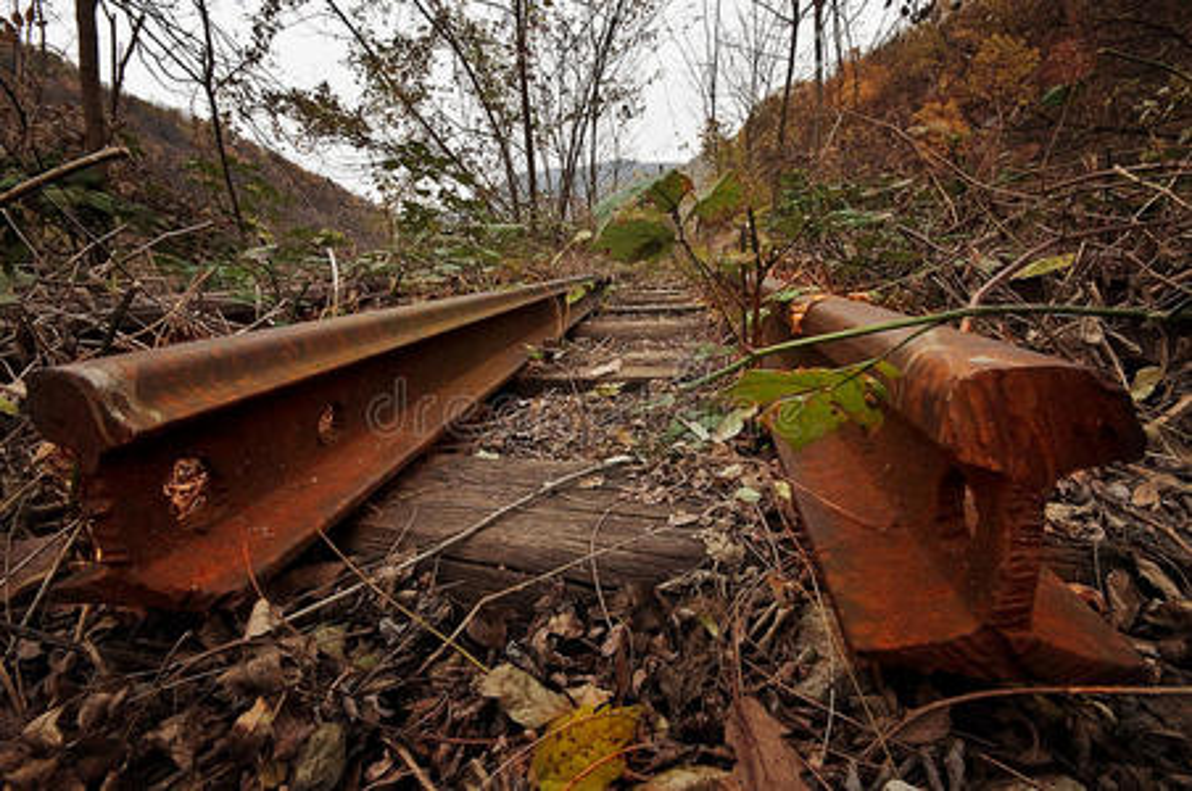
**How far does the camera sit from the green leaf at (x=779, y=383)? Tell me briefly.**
The distance between the lens and the green leaf at (x=779, y=383) is 72.5 cm.

